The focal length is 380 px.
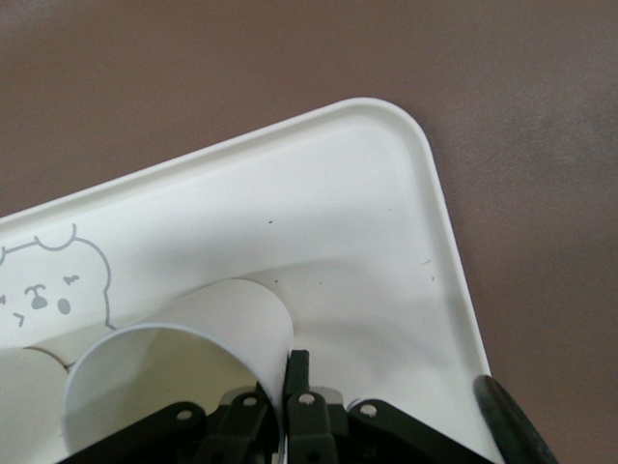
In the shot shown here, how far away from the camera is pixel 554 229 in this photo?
17.9 centimetres

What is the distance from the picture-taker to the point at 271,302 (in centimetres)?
17.8

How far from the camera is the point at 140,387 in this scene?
0.152 m

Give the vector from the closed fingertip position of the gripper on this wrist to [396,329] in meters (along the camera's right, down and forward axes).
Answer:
(0.054, -0.011, 0.026)

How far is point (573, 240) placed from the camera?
0.584 feet

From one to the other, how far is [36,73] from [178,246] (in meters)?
0.130

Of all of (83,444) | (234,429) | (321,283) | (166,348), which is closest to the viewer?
(234,429)

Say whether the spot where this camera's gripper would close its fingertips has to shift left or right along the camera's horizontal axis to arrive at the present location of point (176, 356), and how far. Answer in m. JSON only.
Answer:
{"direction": "left", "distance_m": 0.053}

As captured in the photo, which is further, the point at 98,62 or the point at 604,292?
the point at 98,62

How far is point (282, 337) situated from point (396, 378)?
0.073 metres

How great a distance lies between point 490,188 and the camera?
7.15 inches

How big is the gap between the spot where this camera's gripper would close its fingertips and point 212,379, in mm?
45

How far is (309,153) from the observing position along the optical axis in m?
0.189

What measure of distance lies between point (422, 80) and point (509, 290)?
0.367ft

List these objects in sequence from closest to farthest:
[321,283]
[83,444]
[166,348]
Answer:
[83,444] → [166,348] → [321,283]

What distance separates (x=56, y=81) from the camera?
0.211 meters

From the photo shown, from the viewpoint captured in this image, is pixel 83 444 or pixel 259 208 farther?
pixel 259 208

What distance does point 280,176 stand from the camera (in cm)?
19.2

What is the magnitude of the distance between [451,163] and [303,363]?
4.63 inches

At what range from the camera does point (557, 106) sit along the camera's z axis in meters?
0.174

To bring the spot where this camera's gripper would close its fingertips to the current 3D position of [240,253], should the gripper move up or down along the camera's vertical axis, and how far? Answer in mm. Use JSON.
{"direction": "up", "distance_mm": 49}

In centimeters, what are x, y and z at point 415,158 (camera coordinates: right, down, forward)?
(5.0, -3.6, 17.9)

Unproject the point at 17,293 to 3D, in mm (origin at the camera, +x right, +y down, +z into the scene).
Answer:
(-177, 36, 223)

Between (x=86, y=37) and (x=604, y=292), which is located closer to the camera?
(x=604, y=292)

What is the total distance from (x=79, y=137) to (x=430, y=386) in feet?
0.771

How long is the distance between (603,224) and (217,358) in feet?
0.659

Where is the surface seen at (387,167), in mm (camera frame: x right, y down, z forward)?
(37, -32, 183)
